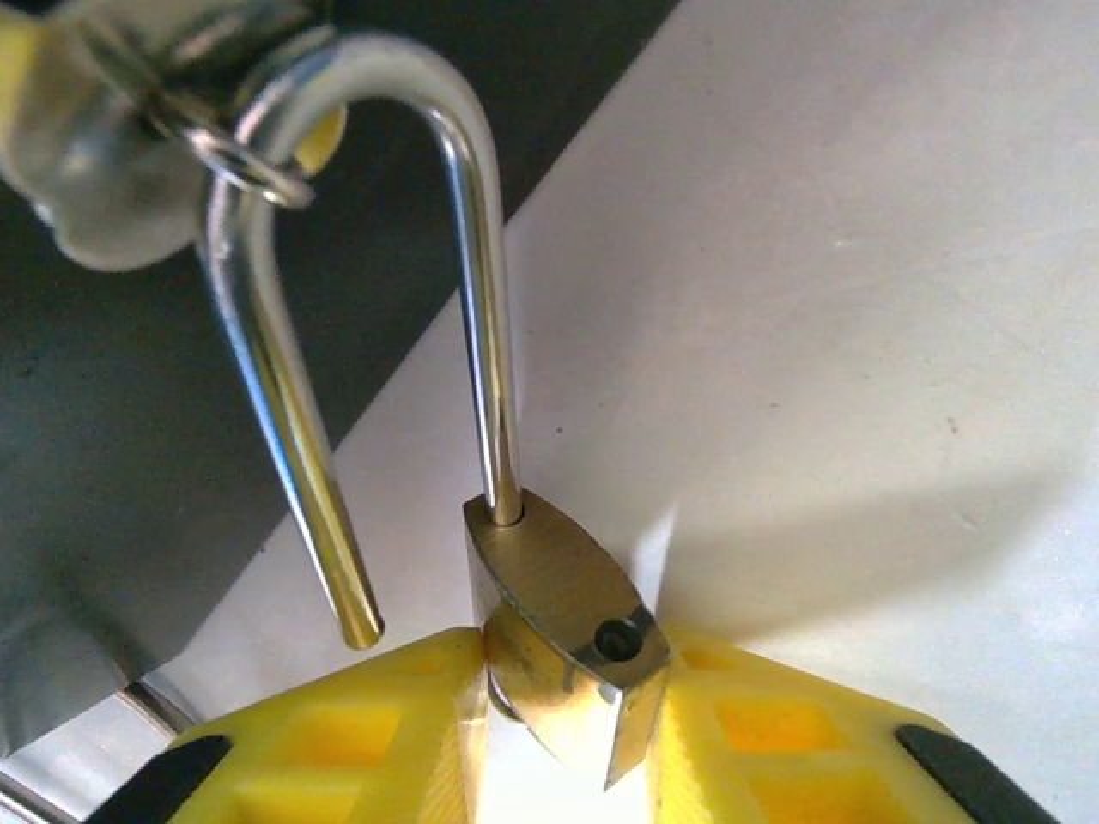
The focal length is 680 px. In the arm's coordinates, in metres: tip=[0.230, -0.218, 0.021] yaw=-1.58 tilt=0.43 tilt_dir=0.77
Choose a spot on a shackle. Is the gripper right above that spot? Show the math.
Shackle: pixel (473, 292)
Spot straight below the gripper: (561, 662)
Error right in the picture: about -0.001 m
Error up in the picture: about 0.050 m
Picture right, in the arm's axes = (cos(yaw), sin(yaw)) = (cos(-1.58), sin(-1.58)) = (-0.009, -1.000)
Picture up, in the arm's axes = (-sin(yaw), cos(yaw)) = (1.000, -0.009)
Move = error right * picture right + error up * picture up = -0.001 * (-0.009, -1.000) + 0.050 * (1.000, -0.009) = (0.050, 0.001) m
Target = tip + move = (0.230, -0.218) + (0.050, 0.001) = (0.280, -0.217) m
Length of the move = sqrt(0.050^2 + 0.001^2) = 0.050 m
Lined up (within 0.02 m)? 0.050 >= 0.02, so no
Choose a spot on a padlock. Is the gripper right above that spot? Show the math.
Padlock: pixel (553, 593)
Spot straight below the gripper: (561, 662)
Error right in the picture: about 0.003 m
Error up in the picture: about 0.016 m
Picture right, in the arm's axes = (cos(yaw), sin(yaw)) = (cos(-1.58), sin(-1.58)) = (-0.009, -1.000)
Picture up, in the arm's axes = (-sin(yaw), cos(yaw)) = (1.000, -0.009)
Move = error right * picture right + error up * picture up = 0.003 * (-0.009, -1.000) + 0.016 * (1.000, -0.009) = (0.016, -0.003) m
Target = tip + move = (0.230, -0.218) + (0.016, -0.003) = (0.246, -0.221) m
Length of the move = sqrt(0.016^2 + (-0.003)^2) = 0.016 m
Lined up (within 0.02 m)? 0.016 < 0.02, so yes
